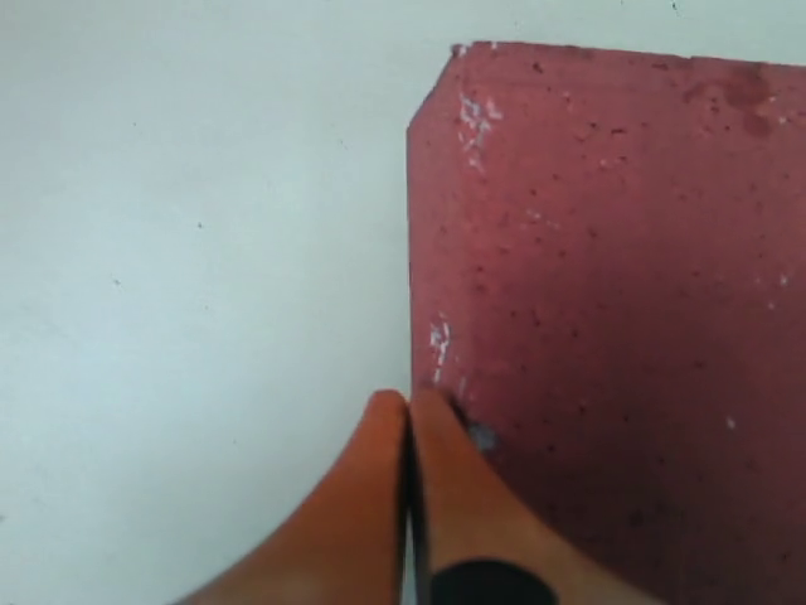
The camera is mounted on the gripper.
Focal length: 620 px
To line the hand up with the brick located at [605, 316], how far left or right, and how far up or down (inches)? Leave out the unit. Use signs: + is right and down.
(1.4, -1.0)
